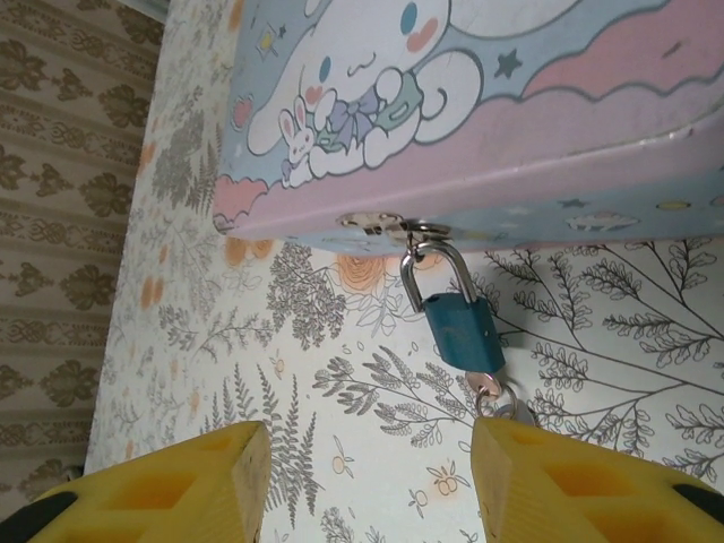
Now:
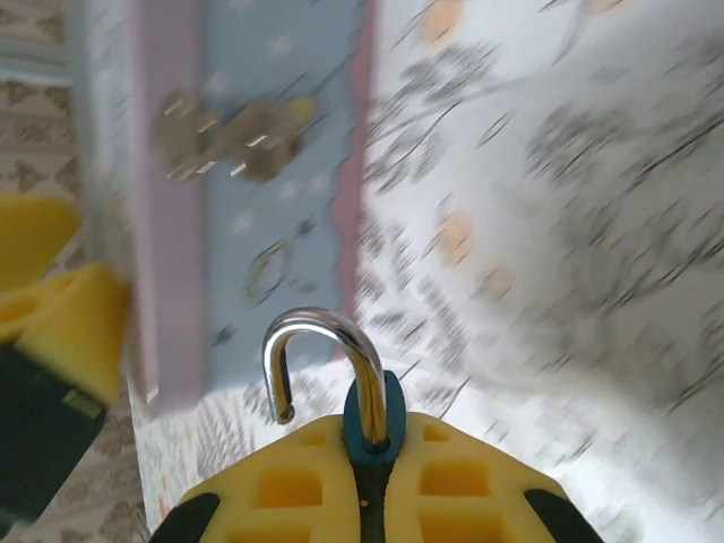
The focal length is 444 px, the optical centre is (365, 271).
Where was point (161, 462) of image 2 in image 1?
[132, 426]
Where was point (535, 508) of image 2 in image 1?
on the gripper
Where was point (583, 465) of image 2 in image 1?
out of view
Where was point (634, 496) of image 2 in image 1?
out of view
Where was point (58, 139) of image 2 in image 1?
[115, 60]
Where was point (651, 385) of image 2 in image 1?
out of view
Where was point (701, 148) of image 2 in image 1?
out of view
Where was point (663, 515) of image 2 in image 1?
out of view
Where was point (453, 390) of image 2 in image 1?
out of view
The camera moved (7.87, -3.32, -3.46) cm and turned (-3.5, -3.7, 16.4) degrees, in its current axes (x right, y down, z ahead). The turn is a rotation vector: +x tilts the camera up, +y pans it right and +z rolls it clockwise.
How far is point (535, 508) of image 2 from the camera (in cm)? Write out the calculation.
Match in image 1: it moves with the camera, so can't triangulate
Depth ≈ 5.8 cm
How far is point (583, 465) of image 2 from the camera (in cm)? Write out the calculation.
Match in image 1: out of view, so can't triangulate
Depth ≈ 10.3 cm
